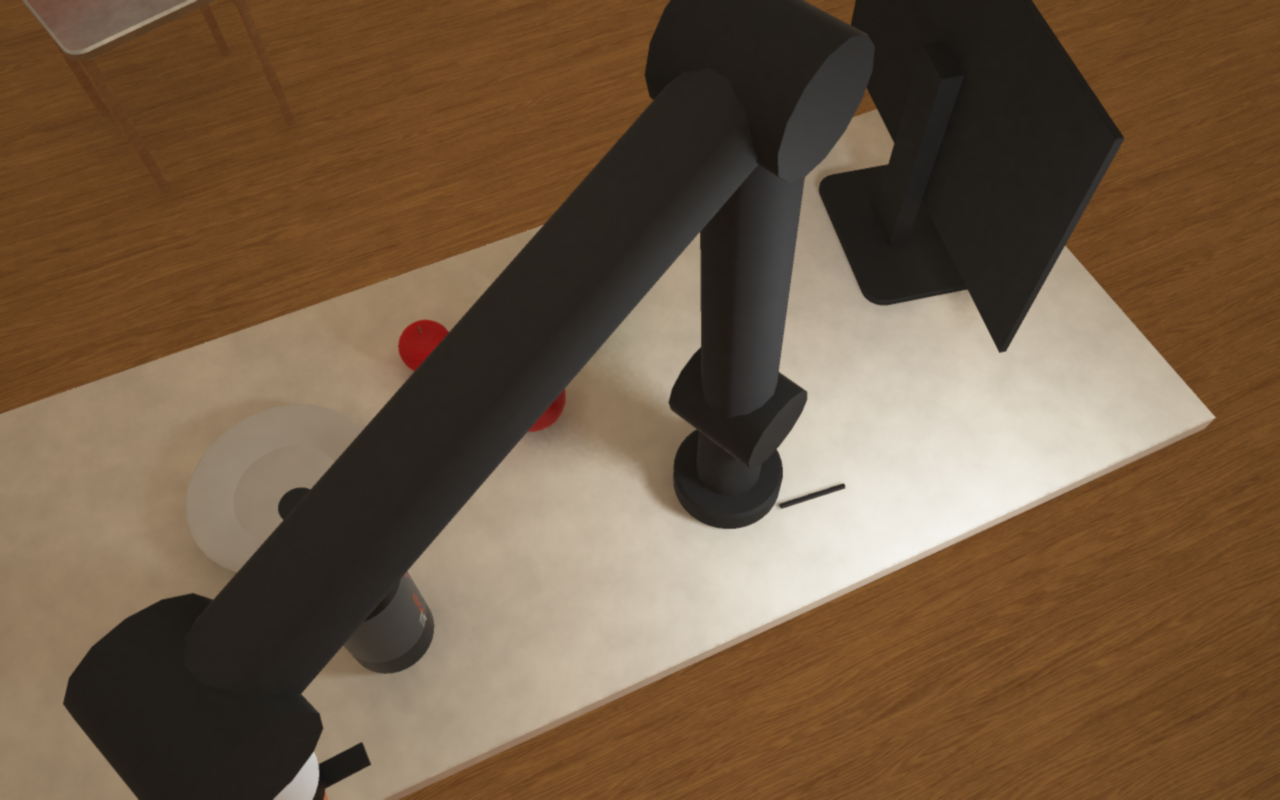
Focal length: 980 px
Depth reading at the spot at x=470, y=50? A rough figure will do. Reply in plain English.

Around 2.87 m.

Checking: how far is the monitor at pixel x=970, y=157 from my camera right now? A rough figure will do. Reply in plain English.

Looks like 1.05 m.

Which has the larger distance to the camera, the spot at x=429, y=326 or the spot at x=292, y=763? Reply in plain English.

It's the spot at x=429, y=326.

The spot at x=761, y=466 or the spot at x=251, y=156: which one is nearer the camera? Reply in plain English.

The nearer one is the spot at x=761, y=466.

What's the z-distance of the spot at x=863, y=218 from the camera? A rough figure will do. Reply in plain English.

Somewhere near 1.28 m.

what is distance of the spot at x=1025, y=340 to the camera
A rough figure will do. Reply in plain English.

I'd say 1.19 m.

